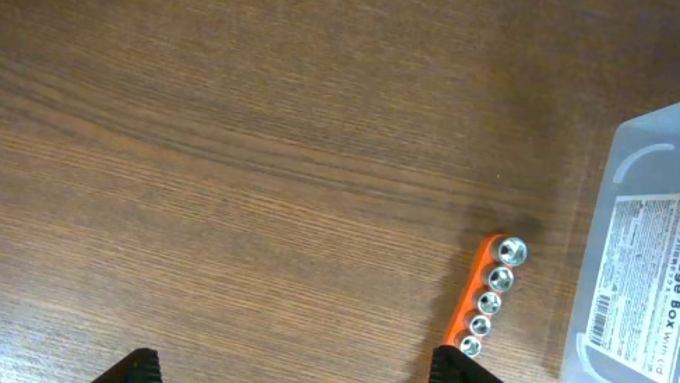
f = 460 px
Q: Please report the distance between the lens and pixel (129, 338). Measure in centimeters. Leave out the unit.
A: 25.3
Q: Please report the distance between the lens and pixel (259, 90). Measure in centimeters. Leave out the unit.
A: 26.5
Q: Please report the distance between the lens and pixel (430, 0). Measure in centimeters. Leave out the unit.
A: 27.5
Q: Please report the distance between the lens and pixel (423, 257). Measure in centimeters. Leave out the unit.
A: 27.0
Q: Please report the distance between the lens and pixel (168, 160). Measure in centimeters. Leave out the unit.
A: 25.9
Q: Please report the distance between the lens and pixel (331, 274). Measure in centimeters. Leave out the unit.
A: 26.5
